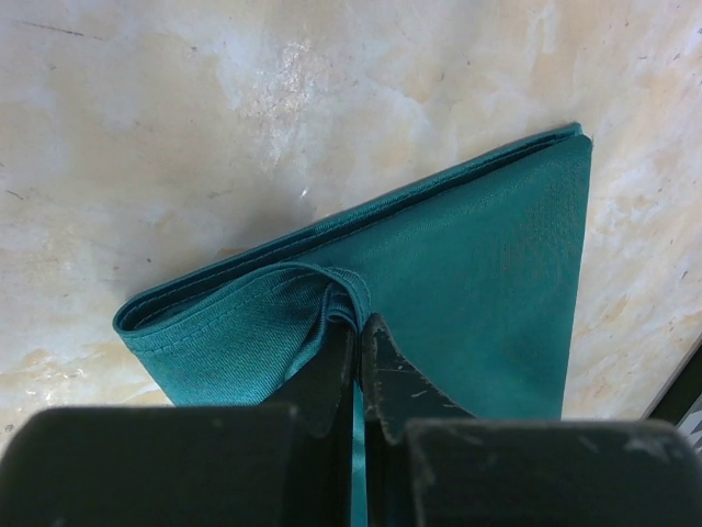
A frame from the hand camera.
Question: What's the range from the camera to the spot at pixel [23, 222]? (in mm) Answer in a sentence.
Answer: The estimated depth of the spot at pixel [23, 222] from the camera is 110 millimeters.

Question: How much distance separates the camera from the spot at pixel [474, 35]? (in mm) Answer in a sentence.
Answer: Seen from the camera, the spot at pixel [474, 35] lies at a depth of 134 millimeters.

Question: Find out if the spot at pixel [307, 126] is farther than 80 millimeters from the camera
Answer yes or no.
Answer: Yes

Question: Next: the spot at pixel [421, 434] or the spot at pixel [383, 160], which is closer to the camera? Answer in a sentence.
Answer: In the depth comparison of the spot at pixel [421, 434] and the spot at pixel [383, 160], the closer one is the spot at pixel [421, 434].

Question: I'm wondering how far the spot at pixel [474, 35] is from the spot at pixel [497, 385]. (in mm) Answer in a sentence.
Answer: Going straight from the spot at pixel [497, 385] to the spot at pixel [474, 35] covers 158 millimeters.

